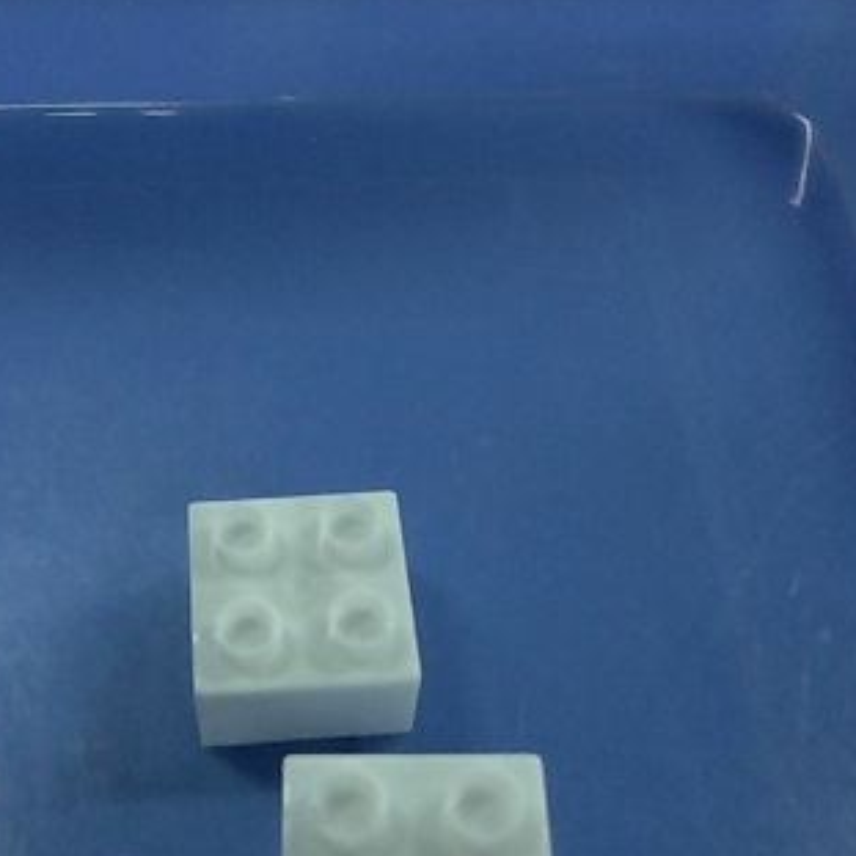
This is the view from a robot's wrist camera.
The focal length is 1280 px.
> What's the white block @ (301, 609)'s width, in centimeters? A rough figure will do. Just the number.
3
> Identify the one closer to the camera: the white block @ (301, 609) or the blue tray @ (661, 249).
white block
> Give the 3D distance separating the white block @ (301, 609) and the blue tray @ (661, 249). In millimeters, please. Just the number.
118
